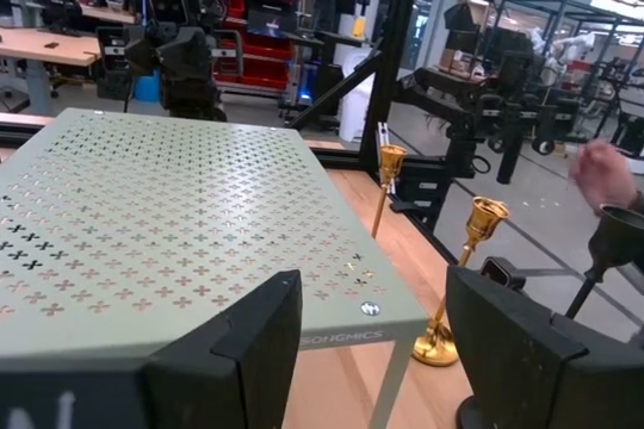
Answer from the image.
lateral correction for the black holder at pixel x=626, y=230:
right
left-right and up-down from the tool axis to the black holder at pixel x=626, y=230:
150 millimetres right, 25 millimetres down
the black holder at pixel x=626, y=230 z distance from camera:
216 millimetres
